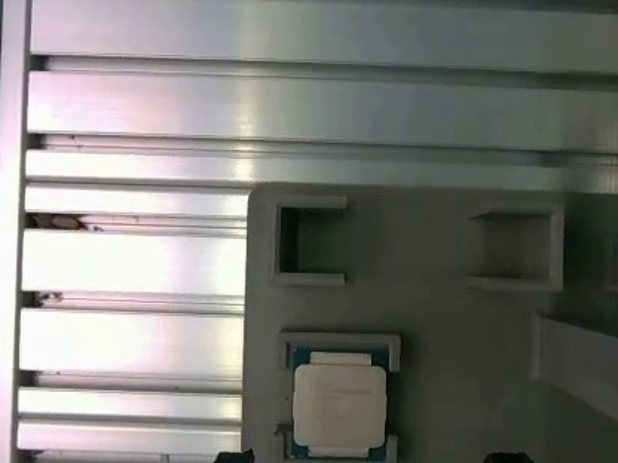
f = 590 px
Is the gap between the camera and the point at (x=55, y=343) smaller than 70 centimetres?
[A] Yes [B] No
A
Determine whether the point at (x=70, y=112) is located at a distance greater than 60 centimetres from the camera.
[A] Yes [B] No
B
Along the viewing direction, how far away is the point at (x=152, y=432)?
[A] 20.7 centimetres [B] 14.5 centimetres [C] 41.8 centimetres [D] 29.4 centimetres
D
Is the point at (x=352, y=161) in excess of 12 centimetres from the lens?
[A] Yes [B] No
A
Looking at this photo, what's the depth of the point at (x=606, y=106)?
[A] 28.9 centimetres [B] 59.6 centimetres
A
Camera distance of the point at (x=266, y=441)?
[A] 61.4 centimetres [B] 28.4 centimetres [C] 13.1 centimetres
B
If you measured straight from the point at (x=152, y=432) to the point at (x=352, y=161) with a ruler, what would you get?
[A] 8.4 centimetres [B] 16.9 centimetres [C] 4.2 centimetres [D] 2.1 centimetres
B
